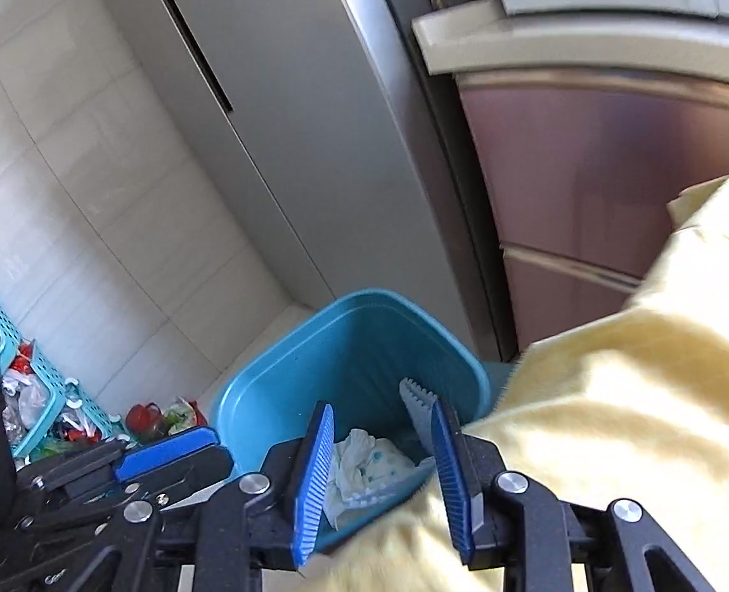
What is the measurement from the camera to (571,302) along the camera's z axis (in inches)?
25.35

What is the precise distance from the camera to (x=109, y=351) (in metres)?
1.200

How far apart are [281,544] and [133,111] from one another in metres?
1.402

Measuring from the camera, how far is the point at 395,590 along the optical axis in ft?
0.385

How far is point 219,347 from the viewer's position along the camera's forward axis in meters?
1.516

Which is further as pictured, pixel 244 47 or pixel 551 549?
pixel 244 47

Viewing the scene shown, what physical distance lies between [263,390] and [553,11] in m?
0.721

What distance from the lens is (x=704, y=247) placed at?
0.531 feet

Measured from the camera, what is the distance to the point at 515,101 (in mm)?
460

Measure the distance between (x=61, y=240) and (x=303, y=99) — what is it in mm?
981

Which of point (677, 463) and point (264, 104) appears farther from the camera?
point (264, 104)

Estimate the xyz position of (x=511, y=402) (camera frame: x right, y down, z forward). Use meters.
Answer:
(0.074, 0.053, 0.181)

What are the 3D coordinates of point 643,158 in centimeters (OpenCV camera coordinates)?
(34.5, -17.9, 37.3)

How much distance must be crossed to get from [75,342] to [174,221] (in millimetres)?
570

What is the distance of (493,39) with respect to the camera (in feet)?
1.338

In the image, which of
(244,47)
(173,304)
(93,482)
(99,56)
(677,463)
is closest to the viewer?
(677,463)

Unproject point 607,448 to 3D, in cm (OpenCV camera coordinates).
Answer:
(9.7, 6.0, 12.5)

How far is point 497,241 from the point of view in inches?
29.53

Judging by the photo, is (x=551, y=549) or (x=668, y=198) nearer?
(x=551, y=549)

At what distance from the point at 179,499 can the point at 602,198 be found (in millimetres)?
575

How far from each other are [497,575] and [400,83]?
0.573 meters

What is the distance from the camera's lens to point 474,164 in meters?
0.644

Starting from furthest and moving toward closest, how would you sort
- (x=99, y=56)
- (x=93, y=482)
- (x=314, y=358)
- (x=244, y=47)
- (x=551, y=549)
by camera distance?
1. (x=99, y=56)
2. (x=244, y=47)
3. (x=314, y=358)
4. (x=93, y=482)
5. (x=551, y=549)
